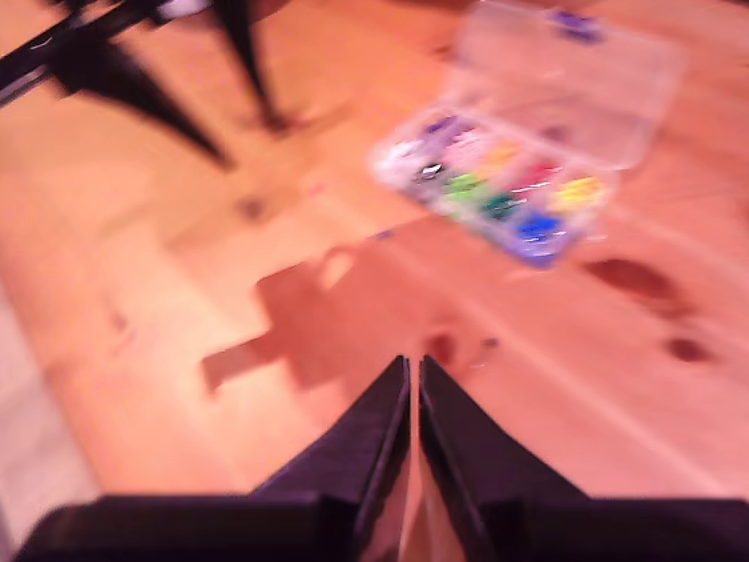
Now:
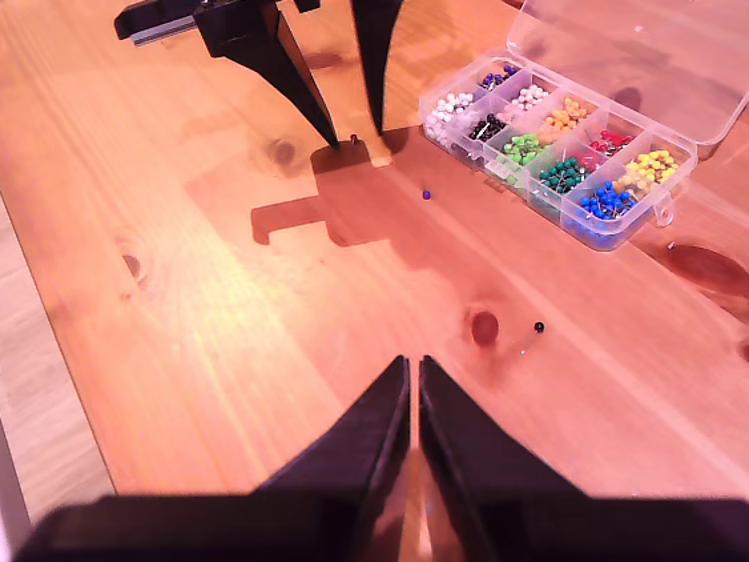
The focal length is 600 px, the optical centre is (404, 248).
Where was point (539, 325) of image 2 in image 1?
[492, 341]
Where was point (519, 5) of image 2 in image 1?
[452, 61]
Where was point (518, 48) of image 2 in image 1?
[454, 98]
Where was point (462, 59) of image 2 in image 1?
[405, 112]
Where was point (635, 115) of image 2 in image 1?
[560, 148]
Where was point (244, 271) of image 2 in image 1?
[222, 319]
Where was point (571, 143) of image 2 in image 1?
[507, 177]
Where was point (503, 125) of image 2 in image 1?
[445, 168]
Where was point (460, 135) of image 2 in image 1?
[407, 180]
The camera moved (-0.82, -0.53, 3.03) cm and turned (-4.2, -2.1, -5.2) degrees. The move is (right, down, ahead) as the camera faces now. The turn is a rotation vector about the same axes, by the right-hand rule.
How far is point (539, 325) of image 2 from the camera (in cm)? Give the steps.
Match in image 1: (492, 341)
Lens distortion: small
Without the rotation = (492, 341) rotated by (4.2, 2.1, 5.2) degrees = (507, 305)
Parallax in x = 507 - 539 = -32 px
Pixels from centre = 507 - 404 = 103 px
Depth = (focal length * move right - pixels from centre * move ahead) / parallax = (600 * (-0.82) - 103 * 3.03) / (-32) = (-492 - 312.09) / (-32) = -804.09 / (-32) = 25.1 cm
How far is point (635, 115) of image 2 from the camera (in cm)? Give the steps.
Match in image 1: (560, 148)
Lens distortion: small
Without the rotation = (560, 148) rotated by (4.2, 2.1, 5.2) degrees = (597, 117)
Parallax in x = 597 - 635 = -38 px
Pixels from centre = 597 - 404 = 193 px
Depth = (focal length * move right - pixels from centre * move ahead) / parallax = (600 * (-0.82) - 193 * 3.03) / (-38) = (-492 - 584.79) / (-38) = -1076.79 / (-38) = 28.3 cm
